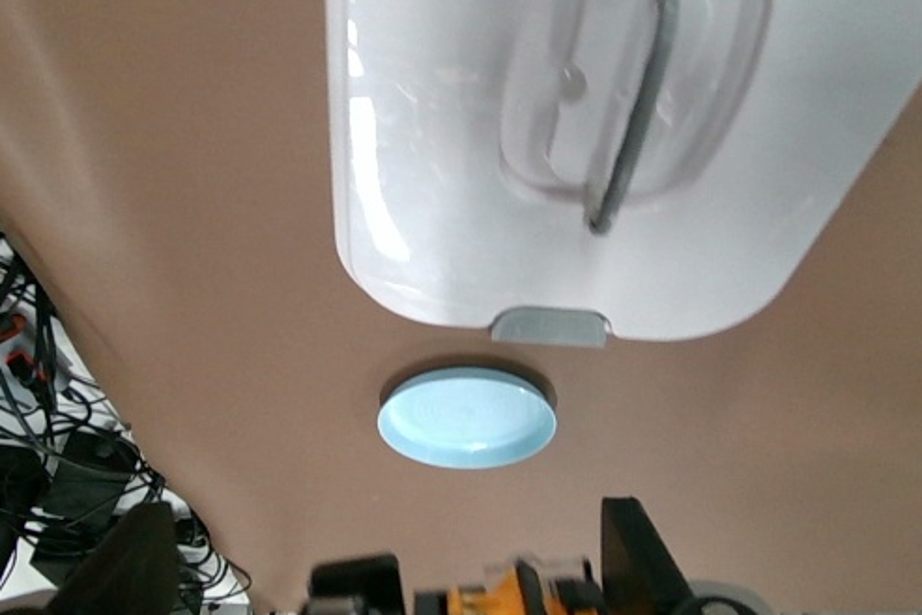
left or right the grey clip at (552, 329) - right
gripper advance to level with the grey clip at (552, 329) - 0.24 meters
